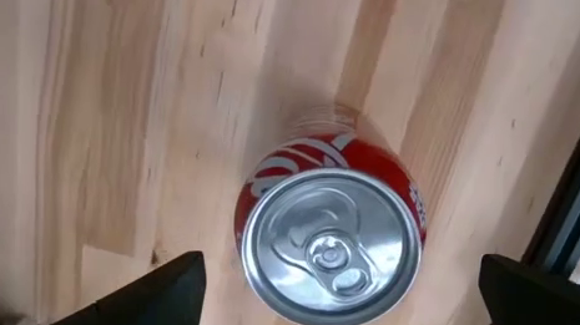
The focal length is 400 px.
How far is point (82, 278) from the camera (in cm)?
27.2
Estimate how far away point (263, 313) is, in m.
0.277
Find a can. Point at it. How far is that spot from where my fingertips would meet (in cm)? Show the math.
Where the fingertips would meet: at (353, 267), depth ≈ 10.9 cm
Can: at (329, 213), depth ≈ 11.8 cm
Ahead = object depth − fingertip depth = 11.8 − 10.9 = 0.9 cm
Right of the fingertips ≈ -0.6 cm
Down from the fingertips ≈ -1.4 cm
Distance = √(ahead² + right² + down²) = √(0.9² + (-0.6)² + (-1.4)²) = 1.8 cm
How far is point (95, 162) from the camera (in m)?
0.244
